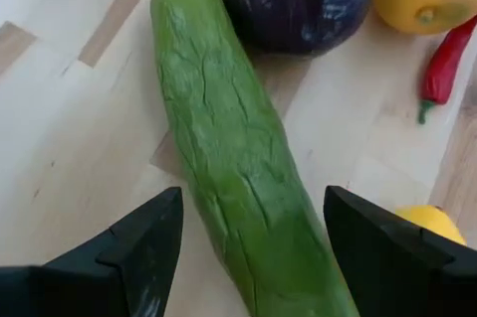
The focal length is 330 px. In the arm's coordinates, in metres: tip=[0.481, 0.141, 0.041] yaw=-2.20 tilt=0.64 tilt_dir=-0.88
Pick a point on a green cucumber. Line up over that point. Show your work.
Green cucumber: at (235, 165)
Where the gripper would land: (253, 202)
Error right in the picture ≈ -0.006 m
Error up in the picture ≈ 0.014 m
Picture right, in the arm's axes = (cos(yaw), sin(yaw)) = (cos(-2.20), sin(-2.20)) = (-0.589, -0.808)
Picture up, in the arm's axes = (-sin(yaw), cos(yaw)) = (0.808, -0.589)
Move = error right * picture right + error up * picture up = -0.006 * (-0.589, -0.808) + 0.014 * (0.808, -0.589) = (0.015, -0.003) m
New position = tip + move = (0.481, 0.141) + (0.015, -0.003) = (0.496, 0.138) m
Distance to move = sqrt(0.015^2 + (-0.003)^2) = 0.015 m
Lined up before the move (within 0.02 m)? 0.015 < 0.02, so yes
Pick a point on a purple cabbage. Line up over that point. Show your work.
Purple cabbage: at (297, 3)
Where the gripper would land: (253, 202)
Error right in the picture ≈ 0.016 m
Error up in the picture ≈ 0.076 m
Picture right, in the arm's axes = (cos(yaw), sin(yaw)) = (cos(-2.20), sin(-2.20)) = (-0.589, -0.808)
Picture up, in the arm's axes = (-sin(yaw), cos(yaw)) = (0.808, -0.589)
Move = error right * picture right + error up * picture up = 0.016 * (-0.589, -0.808) + 0.076 * (0.808, -0.589) = (0.052, -0.058) m
New position = tip + move = (0.481, 0.141) + (0.052, -0.058) = (0.533, 0.083) m
Distance to move = sqrt(0.052^2 + (-0.058)^2) = 0.078 m
Lined up before the move (within 0.02 m)? 0.078 >= 0.02, so no
